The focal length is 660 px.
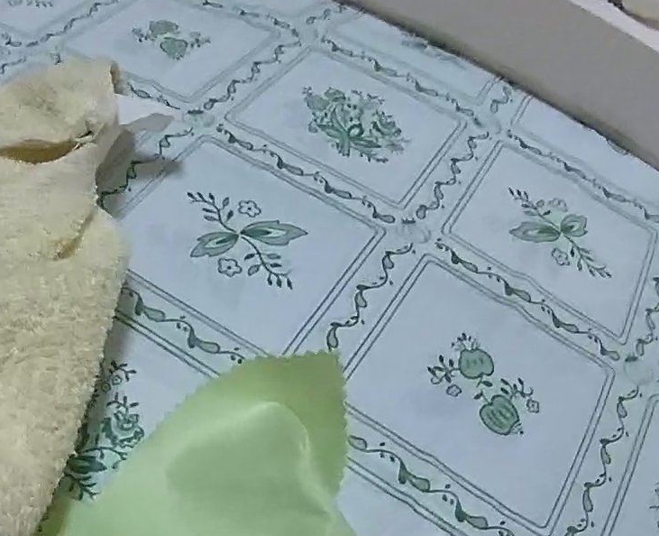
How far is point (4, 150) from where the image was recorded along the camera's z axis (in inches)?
8.01

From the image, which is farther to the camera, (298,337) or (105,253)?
(298,337)

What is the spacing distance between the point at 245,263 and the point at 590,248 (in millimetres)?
143

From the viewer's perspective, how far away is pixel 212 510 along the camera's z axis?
0.543 ft

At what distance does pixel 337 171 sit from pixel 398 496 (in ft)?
0.43

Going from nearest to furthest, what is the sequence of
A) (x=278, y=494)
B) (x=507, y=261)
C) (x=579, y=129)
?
(x=278, y=494) < (x=507, y=261) < (x=579, y=129)

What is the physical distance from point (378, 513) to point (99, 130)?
151 mm

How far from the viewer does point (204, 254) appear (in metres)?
0.23

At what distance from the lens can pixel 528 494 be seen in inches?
7.78

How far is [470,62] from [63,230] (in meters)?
0.23

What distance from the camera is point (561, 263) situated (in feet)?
0.85

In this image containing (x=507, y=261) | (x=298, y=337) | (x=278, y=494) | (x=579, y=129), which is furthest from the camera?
(x=579, y=129)

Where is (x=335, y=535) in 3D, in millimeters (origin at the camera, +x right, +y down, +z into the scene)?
(3, 67, 161)

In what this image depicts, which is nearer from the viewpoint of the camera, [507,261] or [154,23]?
[507,261]

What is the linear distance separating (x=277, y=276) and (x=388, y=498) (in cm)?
8.5

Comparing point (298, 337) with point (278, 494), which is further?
point (298, 337)

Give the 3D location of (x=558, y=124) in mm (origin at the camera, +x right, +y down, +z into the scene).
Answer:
(114, -73, 317)

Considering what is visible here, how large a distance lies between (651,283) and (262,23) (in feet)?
0.72

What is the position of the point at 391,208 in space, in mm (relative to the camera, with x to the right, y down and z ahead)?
(24, -23, 262)

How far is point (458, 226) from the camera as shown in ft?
0.86

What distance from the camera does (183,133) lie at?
0.27 metres

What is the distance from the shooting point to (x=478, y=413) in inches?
8.36

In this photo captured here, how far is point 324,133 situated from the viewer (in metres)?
0.28
